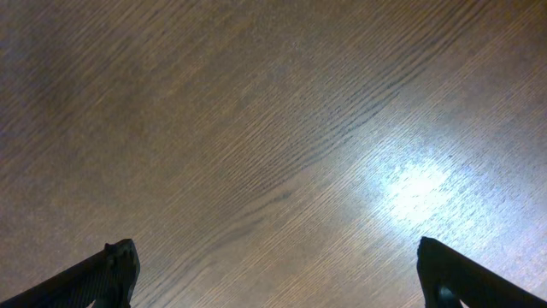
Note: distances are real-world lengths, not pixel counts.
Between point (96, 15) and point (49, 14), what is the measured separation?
3.3 cm

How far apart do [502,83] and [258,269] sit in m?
0.293

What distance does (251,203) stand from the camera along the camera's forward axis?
0.828 ft

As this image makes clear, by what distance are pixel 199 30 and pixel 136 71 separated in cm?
6.0

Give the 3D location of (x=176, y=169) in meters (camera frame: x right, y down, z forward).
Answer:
(-0.081, 0.015, 0.239)

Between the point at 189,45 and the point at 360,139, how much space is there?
0.168 meters

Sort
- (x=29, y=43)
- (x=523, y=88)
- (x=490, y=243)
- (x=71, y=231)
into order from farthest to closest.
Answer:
(x=490, y=243) > (x=523, y=88) > (x=71, y=231) > (x=29, y=43)

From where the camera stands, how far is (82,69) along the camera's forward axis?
215mm

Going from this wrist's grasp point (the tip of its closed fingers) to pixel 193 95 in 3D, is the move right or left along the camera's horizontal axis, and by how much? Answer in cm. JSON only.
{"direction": "left", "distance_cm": 6.4}

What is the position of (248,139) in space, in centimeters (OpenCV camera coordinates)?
(-2.0, -1.1, 24.1)

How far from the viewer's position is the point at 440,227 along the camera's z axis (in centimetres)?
28.2

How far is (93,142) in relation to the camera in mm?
226

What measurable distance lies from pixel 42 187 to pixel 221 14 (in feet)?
0.674

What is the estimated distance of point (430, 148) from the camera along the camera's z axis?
10.38 inches

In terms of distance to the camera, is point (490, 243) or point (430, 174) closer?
point (430, 174)

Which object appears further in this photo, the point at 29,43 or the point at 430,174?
the point at 430,174

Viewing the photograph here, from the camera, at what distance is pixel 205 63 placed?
226 mm

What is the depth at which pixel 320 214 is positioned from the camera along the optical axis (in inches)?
10.34

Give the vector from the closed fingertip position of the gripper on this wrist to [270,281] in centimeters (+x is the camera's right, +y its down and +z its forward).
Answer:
(0.0, 9.0, 17.5)

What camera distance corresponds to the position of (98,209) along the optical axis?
0.237 meters

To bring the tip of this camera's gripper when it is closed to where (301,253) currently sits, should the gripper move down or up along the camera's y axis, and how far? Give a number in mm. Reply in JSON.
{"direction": "down", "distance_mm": 63}

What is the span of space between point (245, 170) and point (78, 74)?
153mm

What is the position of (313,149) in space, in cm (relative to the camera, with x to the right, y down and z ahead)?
(3.8, -0.3, 25.0)

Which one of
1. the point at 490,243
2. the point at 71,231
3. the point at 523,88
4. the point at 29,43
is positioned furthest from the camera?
the point at 490,243

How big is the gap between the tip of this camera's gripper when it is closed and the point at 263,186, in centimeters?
15.6

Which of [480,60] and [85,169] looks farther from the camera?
[480,60]

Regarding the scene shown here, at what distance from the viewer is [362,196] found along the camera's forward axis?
0.867 feet
